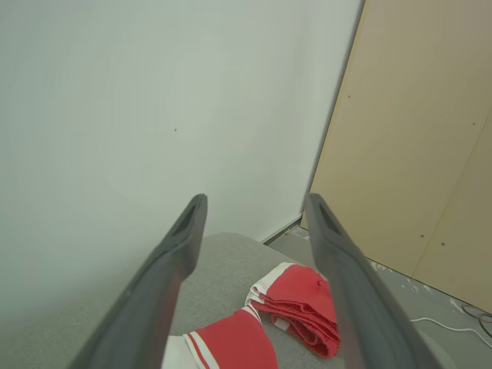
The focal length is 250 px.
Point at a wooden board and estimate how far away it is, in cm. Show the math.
Pixel: (433, 47)
Edges: (342, 86), (475, 139)
Size in the image = √((475 - 342)² + (139 - 86)²) = 143 px
Real size ≈ 56.0 cm
Depth = focal length × real size / size in the image = 250 × 56.0 / 143 = 97.9 cm
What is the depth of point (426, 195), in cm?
101.4
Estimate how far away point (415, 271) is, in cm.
109.6
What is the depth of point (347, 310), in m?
0.066
